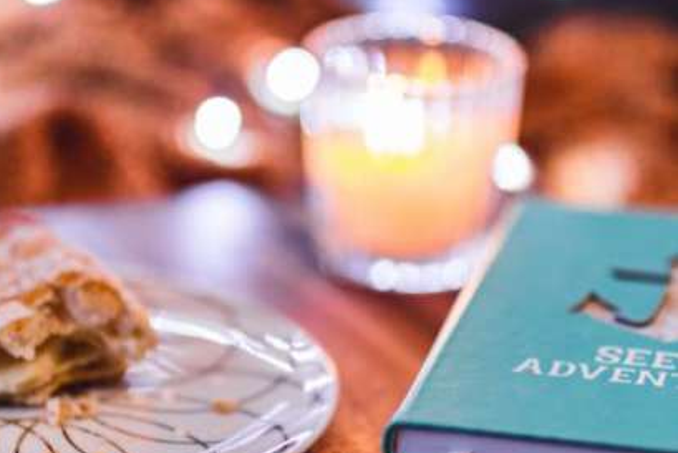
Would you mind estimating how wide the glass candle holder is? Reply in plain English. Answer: Width-wise, the glass candle holder comes in at 76 mm.
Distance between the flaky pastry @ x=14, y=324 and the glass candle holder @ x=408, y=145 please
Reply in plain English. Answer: As the crow flies, the flaky pastry @ x=14, y=324 to the glass candle holder @ x=408, y=145 is 202 mm.
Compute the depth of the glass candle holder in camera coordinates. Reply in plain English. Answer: The glass candle holder sits 781 mm from the camera.
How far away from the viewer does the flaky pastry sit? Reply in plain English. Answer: Relative to the camera, the flaky pastry sits at a depth of 633 mm.
